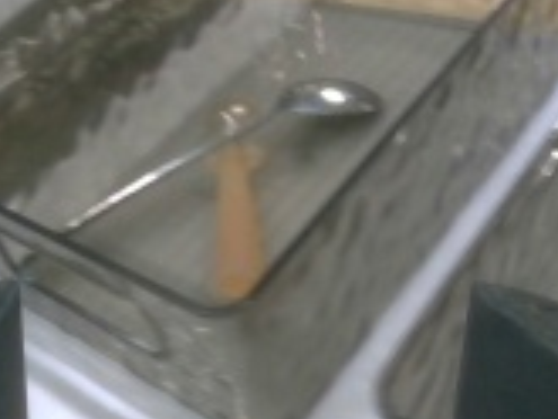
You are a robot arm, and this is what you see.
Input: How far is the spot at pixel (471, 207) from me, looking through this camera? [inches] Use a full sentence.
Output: The depth of the spot at pixel (471, 207) is 12.0 in.
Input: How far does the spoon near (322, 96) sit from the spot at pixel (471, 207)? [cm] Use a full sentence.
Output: As the crow flies, the spot at pixel (471, 207) to the spoon near (322, 96) is 9.0 cm.
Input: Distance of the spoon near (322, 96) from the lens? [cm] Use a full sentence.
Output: The spoon near (322, 96) has a depth from the camera of 35.4 cm.
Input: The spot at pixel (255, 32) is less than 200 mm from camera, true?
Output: No
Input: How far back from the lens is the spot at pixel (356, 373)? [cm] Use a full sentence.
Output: The spot at pixel (356, 373) lies at roughly 25.8 cm from the camera.
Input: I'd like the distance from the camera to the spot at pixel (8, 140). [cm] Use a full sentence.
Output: In this image, the depth of the spot at pixel (8, 140) is roughly 29.1 cm.
